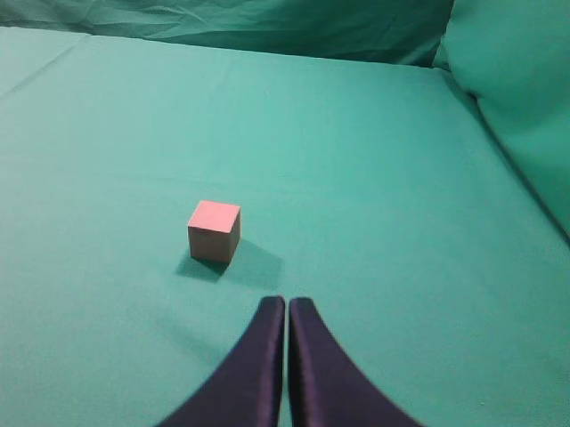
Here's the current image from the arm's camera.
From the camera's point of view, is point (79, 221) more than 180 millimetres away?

Yes.

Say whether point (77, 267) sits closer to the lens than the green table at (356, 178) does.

Yes.

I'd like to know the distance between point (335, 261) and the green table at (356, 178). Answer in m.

Around 0.113 metres.

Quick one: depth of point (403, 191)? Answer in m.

It's 0.398 metres away.

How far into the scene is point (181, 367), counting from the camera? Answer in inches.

Maybe 9.9 inches.

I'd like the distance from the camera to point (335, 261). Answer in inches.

Close to 12.7 inches.

